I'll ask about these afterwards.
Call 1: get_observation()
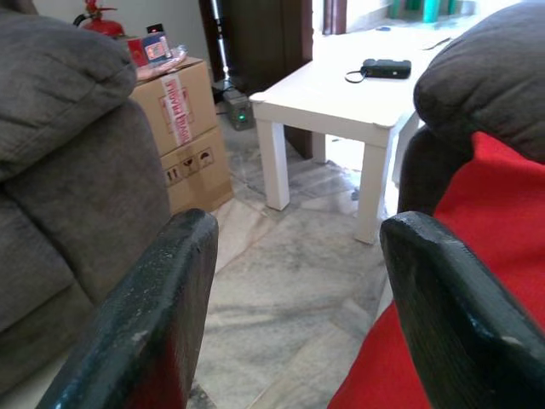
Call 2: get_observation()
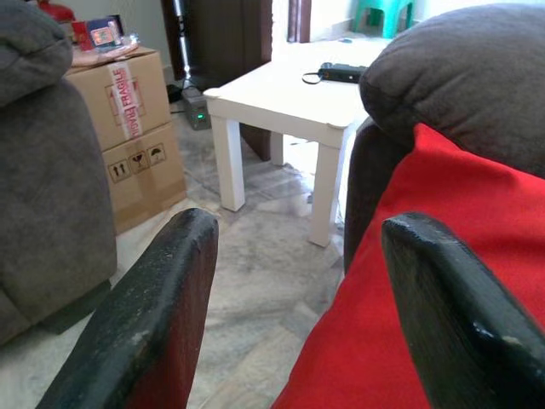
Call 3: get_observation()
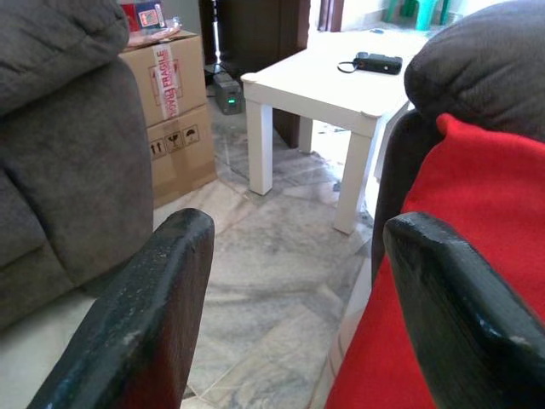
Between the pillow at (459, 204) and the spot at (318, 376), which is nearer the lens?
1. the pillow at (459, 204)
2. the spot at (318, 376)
1.
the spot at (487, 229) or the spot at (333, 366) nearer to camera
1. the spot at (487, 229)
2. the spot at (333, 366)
1.
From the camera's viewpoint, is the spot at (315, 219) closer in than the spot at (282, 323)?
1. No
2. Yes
1.
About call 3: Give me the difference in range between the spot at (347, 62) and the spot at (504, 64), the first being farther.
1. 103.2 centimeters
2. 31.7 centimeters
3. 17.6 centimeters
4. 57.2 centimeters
4.
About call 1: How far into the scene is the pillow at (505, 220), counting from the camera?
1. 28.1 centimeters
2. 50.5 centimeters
1.
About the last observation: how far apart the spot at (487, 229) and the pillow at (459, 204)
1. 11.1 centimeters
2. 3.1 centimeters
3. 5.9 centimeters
2.
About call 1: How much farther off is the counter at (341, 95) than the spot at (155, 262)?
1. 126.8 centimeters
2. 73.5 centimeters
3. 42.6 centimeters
2.
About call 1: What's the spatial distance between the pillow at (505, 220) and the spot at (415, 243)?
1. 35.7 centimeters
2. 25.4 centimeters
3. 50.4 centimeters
2.
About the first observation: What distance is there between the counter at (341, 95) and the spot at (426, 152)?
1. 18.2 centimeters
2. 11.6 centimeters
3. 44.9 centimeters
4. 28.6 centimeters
3.
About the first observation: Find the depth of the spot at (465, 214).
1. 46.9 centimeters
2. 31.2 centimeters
2.
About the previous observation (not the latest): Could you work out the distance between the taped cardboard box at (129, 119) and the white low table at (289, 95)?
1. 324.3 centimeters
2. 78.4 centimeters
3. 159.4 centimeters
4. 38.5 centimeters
4.
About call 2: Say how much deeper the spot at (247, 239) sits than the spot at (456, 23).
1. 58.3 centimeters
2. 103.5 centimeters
1.
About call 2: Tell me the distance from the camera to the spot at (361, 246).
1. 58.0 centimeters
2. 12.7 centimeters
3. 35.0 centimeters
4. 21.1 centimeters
3.
